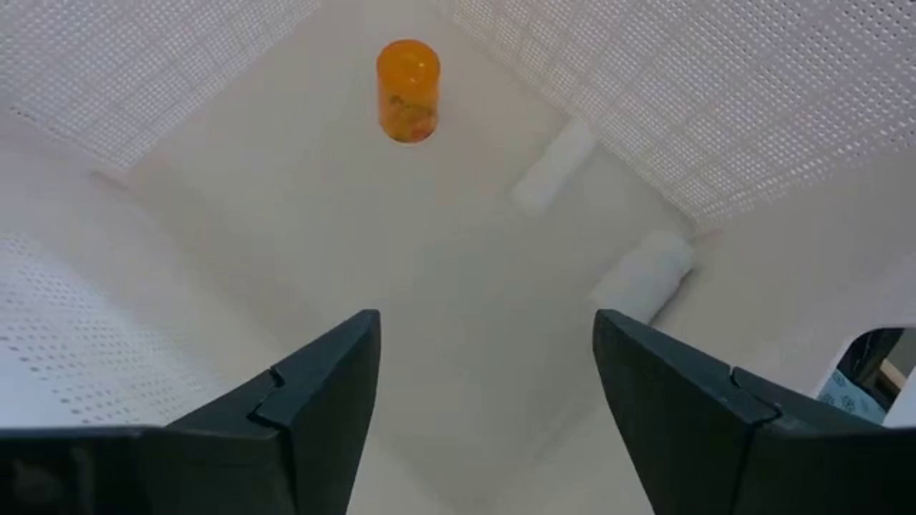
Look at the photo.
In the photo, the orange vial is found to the left of the gripper.
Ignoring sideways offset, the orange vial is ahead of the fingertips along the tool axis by 7.6 inches.
